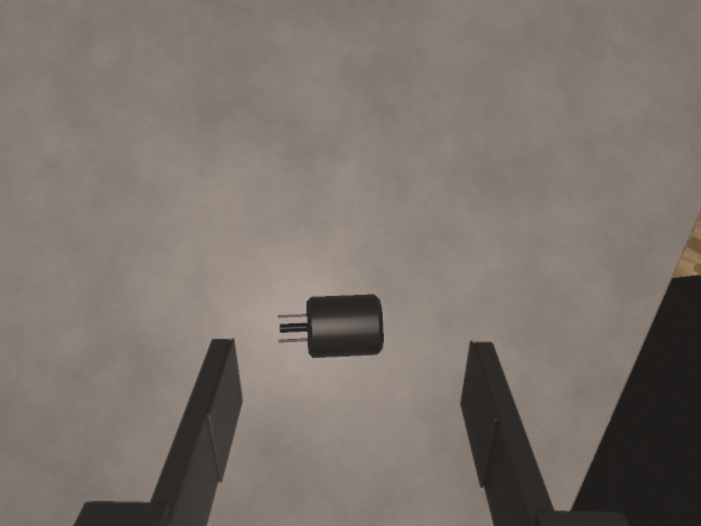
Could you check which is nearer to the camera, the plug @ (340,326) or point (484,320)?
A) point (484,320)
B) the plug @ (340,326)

B

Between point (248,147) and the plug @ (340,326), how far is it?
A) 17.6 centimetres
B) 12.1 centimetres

B

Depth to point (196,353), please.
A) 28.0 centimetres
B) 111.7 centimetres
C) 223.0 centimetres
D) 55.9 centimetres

A

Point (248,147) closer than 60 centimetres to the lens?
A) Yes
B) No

A

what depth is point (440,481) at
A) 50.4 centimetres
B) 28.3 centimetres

B

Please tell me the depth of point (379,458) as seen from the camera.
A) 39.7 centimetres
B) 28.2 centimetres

B

